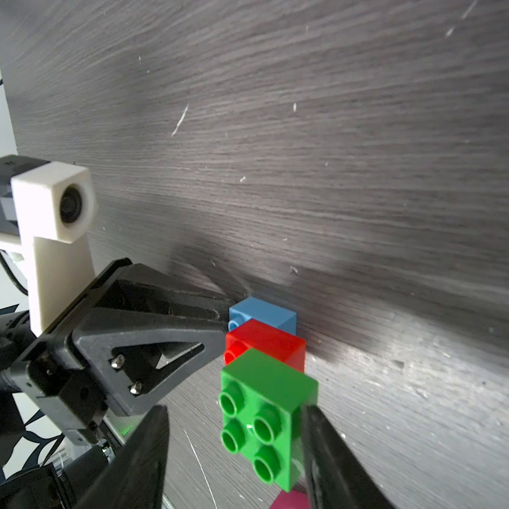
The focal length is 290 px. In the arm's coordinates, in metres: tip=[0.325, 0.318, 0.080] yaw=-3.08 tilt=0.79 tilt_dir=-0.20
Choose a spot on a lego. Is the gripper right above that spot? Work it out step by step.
Lego: pixel (239, 342)
Where the gripper would land: (260, 406)
Gap right in the image ≈ -0.030 m
Gap up in the image ≈ 0.004 m
Image right, in the arm's axes = (cos(yaw), sin(yaw)) = (cos(-3.08), sin(-3.08)) = (-0.998, -0.062)
Image up, in the arm's axes = (-sin(yaw), cos(yaw)) = (0.062, -0.998)
Move = gap right × image right + gap up × image up = -0.030 × (-0.998, -0.062) + 0.004 × (0.062, -0.998) = (0.030, -0.002) m
New position = tip + move = (0.325, 0.318) + (0.030, -0.002) = (0.355, 0.316) m
Length of the move = √(0.030² + (-0.002)²) = 0.030 m
Lined up (within 0.02 m)? 0.030 ≥ 0.02, so no
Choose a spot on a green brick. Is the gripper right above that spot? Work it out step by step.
Green brick: pixel (265, 395)
Where the gripper would land: (260, 406)
Gap right in the image ≈ 0.000 m
Gap up in the image ≈ 0.005 m
Image right, in the arm's axes = (cos(yaw), sin(yaw)) = (cos(-3.08), sin(-3.08)) = (-0.998, -0.062)
Image up, in the arm's axes = (-sin(yaw), cos(yaw)) = (0.062, -0.998)
Move = gap right × image right + gap up × image up = 0.000 × (-0.998, -0.062) + 0.005 × (0.062, -0.998) = (0.000, -0.005) m
New position = tip + move = (0.325, 0.318) + (0.000, -0.005) = (0.325, 0.313) m
Length of the move = √(0.000² + (-0.005)²) = 0.005 m
Lined up (within 0.02 m)? 0.005 < 0.02, so yes
